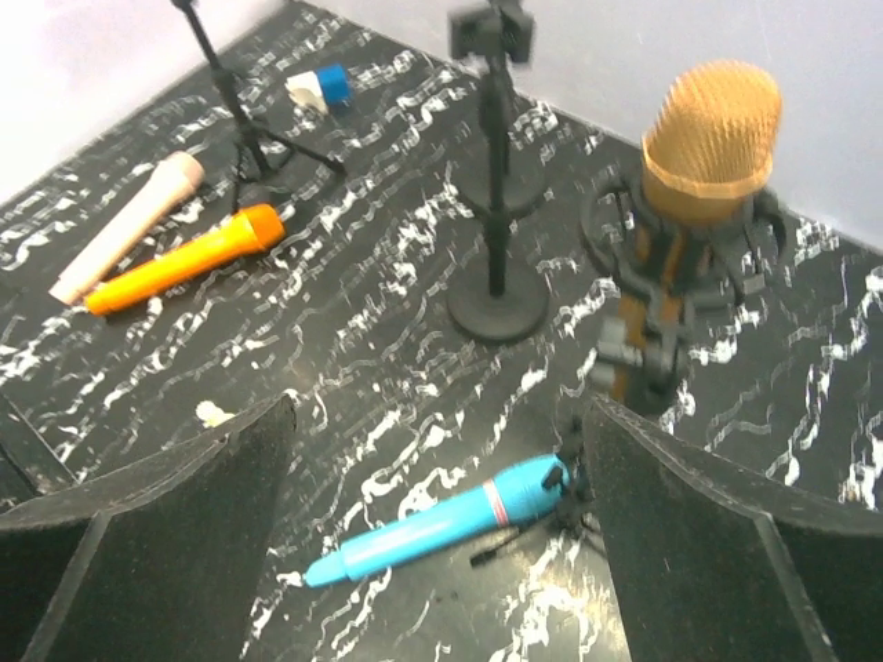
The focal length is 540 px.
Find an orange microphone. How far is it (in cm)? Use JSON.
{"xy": [255, 228], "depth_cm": 61.3}
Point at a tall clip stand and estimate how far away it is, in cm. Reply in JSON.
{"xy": [498, 299], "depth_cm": 56.4}
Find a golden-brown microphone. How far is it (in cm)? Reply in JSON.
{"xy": [707, 159], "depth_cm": 20.0}
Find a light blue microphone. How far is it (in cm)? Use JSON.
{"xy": [513, 499], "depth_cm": 44.4}
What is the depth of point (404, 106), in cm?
75.2
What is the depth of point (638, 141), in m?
0.68
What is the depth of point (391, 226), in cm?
64.9
